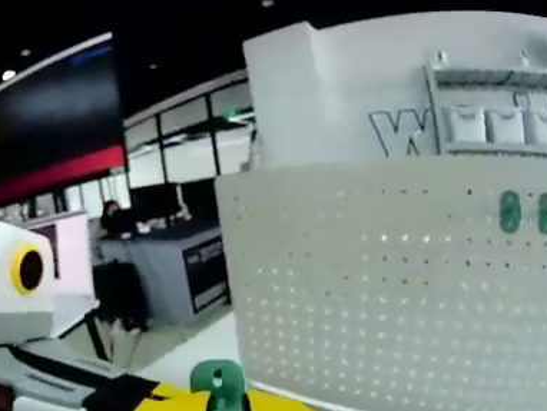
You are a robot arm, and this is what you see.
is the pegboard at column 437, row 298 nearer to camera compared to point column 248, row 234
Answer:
Yes.
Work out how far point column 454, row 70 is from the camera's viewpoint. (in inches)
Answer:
68.1 in.
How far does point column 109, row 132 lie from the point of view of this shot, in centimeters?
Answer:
56.4 cm.
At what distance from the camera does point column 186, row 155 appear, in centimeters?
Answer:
432.7 cm.
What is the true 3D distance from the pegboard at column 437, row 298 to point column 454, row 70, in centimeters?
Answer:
211.0 cm.
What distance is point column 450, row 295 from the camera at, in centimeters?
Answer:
30.0 cm.
